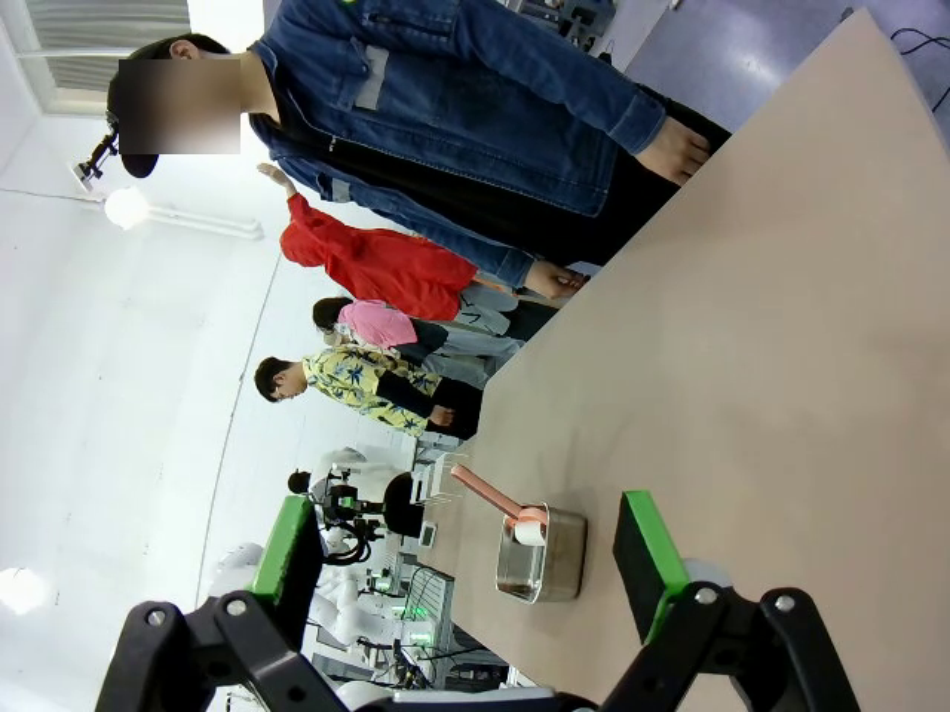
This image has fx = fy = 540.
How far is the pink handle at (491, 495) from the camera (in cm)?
72.2
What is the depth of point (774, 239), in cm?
40.4
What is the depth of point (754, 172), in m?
0.44
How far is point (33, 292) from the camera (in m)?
3.78
